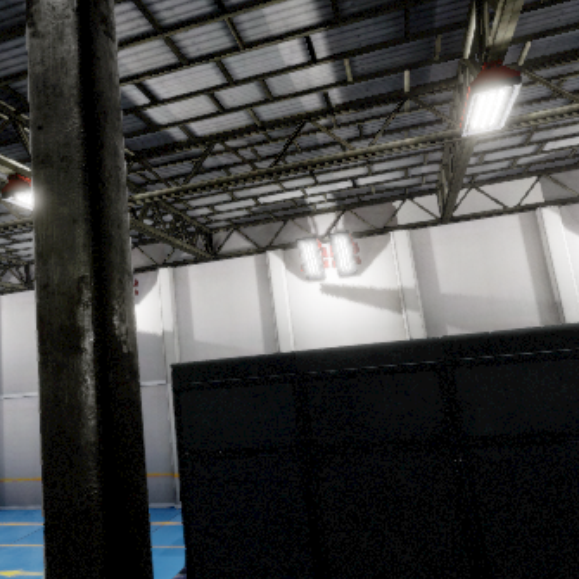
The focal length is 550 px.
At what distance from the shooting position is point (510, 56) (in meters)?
9.97

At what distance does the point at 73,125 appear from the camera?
9.87ft

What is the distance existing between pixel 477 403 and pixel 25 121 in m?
8.60

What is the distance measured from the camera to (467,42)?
8915 millimetres

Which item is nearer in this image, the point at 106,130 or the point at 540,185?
the point at 106,130

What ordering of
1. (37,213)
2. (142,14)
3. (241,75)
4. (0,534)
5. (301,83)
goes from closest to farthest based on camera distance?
(37,213) < (142,14) < (241,75) < (301,83) < (0,534)

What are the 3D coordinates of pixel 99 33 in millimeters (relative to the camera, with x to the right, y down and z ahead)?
(-1192, -1598, 3223)

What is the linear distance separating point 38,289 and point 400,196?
16.1m

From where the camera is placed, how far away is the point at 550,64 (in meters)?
10.2

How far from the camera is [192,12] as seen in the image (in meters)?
7.22

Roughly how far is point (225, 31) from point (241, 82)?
142 centimetres

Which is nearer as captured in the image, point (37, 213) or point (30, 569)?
point (37, 213)

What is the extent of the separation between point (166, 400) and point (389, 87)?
42.2ft

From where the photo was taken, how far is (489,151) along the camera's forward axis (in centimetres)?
1487

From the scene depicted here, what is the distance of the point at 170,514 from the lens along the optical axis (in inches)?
693

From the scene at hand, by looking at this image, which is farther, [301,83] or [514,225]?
[514,225]

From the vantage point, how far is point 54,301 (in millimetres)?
2919

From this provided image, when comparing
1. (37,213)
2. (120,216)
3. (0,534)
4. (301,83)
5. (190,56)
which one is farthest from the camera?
(0,534)

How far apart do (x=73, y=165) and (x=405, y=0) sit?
21.3 ft

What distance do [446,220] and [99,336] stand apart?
50.9 feet

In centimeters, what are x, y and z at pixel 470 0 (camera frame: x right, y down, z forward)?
(252, -414, 809)

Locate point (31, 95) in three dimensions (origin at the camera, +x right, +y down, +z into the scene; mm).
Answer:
(-1561, -1171, 3089)

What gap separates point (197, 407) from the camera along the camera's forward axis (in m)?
8.55
